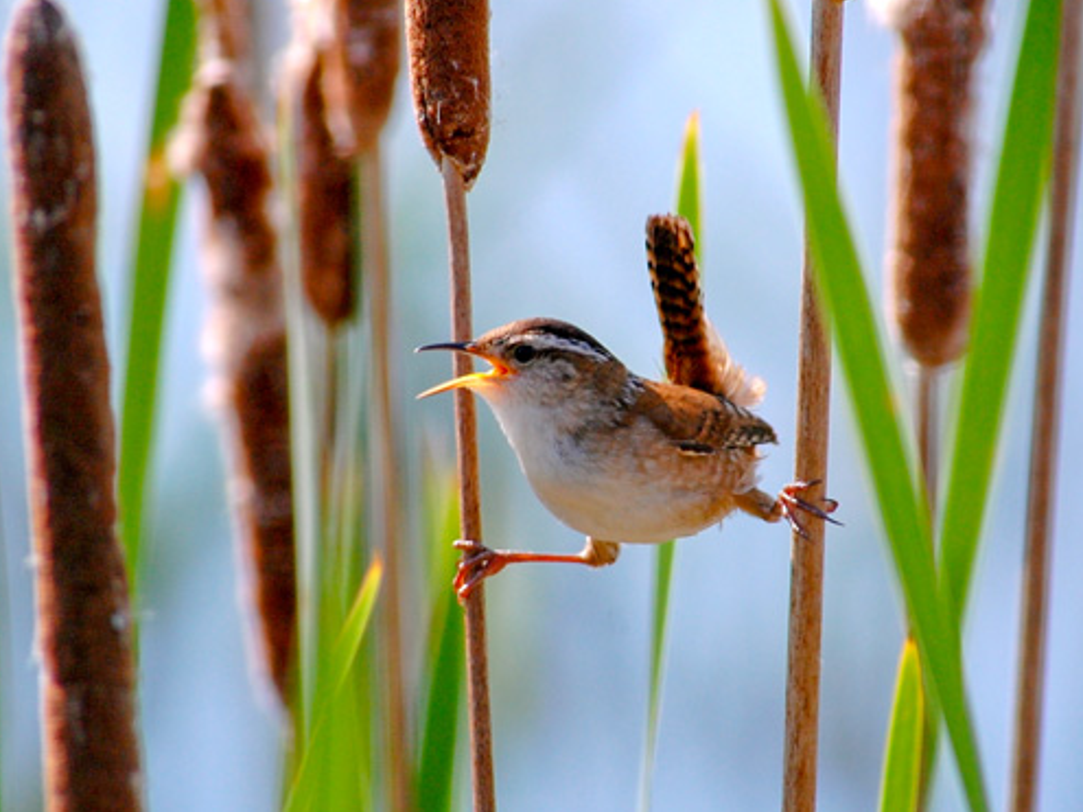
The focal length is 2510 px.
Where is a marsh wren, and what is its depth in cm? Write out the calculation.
Pixel: (615, 445)
Edges: (418, 349), (830, 519)
Apparent span = √((830 − 418)² + (519 − 349)²) = 446 px
Physical span ≈ 8.3 cm
Distance = focal length × physical span ÷ apparent span = 2510 × 8.3 ÷ 446 = 46.7 cm
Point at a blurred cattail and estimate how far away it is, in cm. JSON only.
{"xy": [243, 318], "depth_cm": 56.3}
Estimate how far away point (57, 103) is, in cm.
38.9
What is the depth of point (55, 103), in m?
0.389
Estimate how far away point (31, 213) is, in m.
0.388
